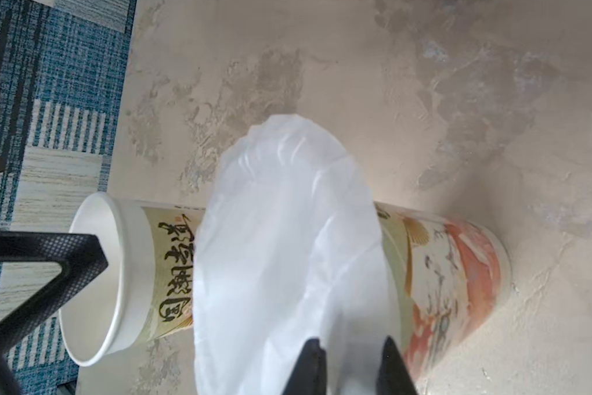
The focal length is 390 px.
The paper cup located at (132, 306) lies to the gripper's left.
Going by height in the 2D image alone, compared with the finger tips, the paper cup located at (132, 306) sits higher.
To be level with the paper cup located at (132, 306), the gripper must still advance 8.5 cm.
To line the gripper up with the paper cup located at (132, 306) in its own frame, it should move 11.5 cm left and 7.7 cm down.
